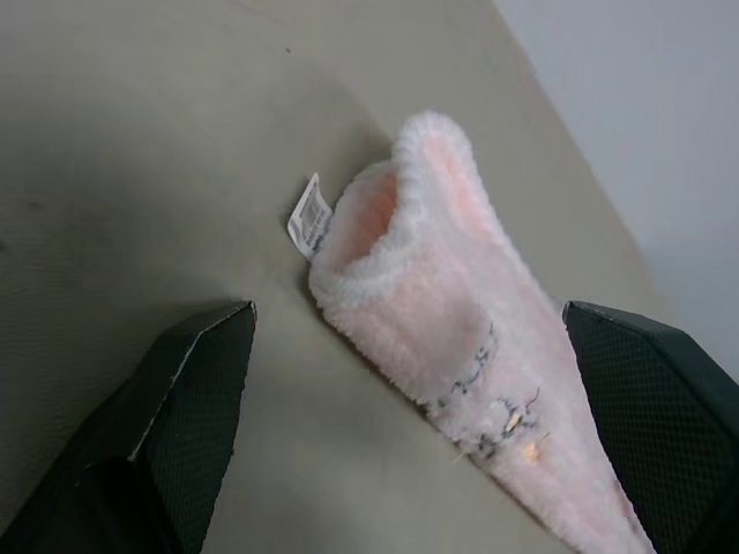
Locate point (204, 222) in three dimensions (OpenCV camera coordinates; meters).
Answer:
(-0.036, -0.013, 0.101)

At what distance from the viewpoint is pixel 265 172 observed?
119mm

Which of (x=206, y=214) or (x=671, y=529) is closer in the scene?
(x=671, y=529)

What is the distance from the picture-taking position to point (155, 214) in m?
0.093

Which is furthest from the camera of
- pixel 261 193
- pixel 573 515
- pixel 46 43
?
pixel 573 515

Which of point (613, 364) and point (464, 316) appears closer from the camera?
point (613, 364)

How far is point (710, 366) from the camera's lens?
2.70 inches

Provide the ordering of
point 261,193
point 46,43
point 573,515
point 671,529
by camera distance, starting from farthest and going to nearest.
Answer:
point 573,515 > point 261,193 > point 46,43 > point 671,529

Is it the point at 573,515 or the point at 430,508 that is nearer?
the point at 430,508

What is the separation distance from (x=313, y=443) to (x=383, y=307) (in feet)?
0.118

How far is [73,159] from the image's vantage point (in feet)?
0.276

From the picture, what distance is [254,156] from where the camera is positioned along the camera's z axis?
118 millimetres

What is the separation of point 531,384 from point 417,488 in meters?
0.052

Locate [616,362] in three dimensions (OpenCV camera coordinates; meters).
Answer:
(0.044, 0.015, 0.081)

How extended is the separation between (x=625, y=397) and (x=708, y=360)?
0.014m

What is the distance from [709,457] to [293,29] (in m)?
0.163

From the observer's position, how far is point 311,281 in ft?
0.383

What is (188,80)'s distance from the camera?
11.1cm

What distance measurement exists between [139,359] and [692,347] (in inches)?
3.74

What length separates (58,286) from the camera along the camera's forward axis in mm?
77

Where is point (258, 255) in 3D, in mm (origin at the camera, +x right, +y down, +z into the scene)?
(-27, -6, 109)

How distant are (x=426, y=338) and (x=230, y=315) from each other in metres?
0.055

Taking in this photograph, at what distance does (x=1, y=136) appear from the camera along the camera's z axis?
0.251 ft
